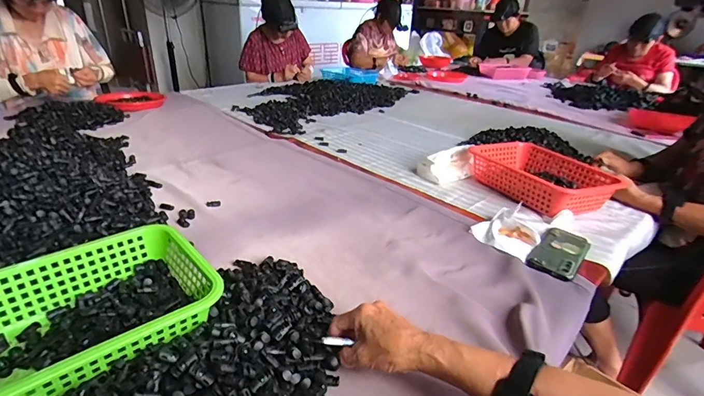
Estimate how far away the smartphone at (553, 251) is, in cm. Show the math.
Edges: (530, 251), (577, 272)
Real size across the view ~ 9.4 cm
Size in pixels = sqrt((577 - 530)**2 + (272 - 251)**2) = 51 px
Focal length ~ 400 px
Depth = focal length * real size / size in pixels = 400 * 9.4 / 51 = 73.7 cm
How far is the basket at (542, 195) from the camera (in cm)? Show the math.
Edges: (468, 148), (608, 200)
Real size across the view ~ 36.0 cm
Size in pixels = sqrt((608 - 468)**2 + (200 - 148)**2) = 149 px
Depth = focal length * real size / size in pixels = 400 * 36.0 / 149 = 96.6 cm
